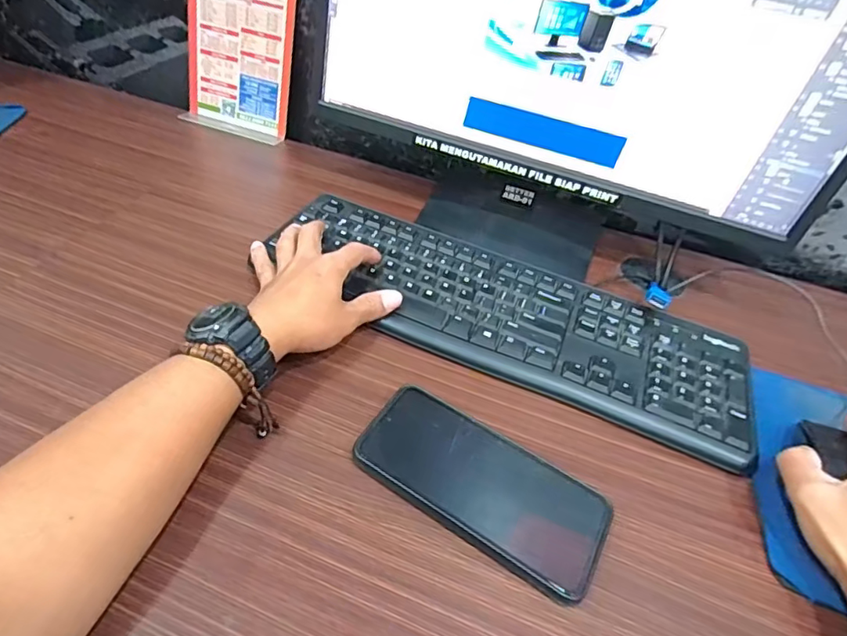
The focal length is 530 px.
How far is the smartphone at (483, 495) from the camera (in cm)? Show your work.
Opposite edges: (374, 417), (598, 561)
True size across the line of sight: about 17.8 cm
Size in the image = sqrt((598 - 374)^2 + (561 - 417)^2) = 266 px
Depth = focal length * true size / size in the image = 530 * 17.8 / 266 = 35.5 cm
